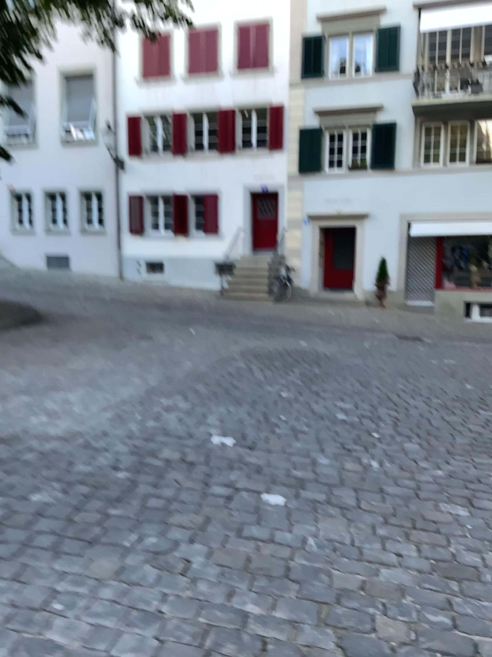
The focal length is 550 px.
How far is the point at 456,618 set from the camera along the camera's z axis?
201 cm

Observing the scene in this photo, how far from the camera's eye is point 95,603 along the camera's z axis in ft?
6.42

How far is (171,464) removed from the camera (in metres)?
3.29

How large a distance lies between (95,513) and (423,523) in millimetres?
1608

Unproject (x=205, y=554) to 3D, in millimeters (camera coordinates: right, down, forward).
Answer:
(-168, 980, 2318)

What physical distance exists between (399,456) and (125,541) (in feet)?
6.57

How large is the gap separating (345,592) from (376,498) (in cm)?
93

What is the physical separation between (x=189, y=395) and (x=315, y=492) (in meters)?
2.11

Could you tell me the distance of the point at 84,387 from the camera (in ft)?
16.0

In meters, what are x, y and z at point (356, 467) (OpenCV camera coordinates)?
(0.69, 0.91, 3.43)

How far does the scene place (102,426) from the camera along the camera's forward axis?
389cm

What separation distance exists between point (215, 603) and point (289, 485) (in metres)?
1.14

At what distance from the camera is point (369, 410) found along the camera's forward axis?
188 inches

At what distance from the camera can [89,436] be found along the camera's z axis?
3.67m

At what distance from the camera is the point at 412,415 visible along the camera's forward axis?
468 cm

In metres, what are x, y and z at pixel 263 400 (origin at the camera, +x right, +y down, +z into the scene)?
(0.17, 0.71, 4.95)

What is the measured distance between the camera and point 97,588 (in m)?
2.05
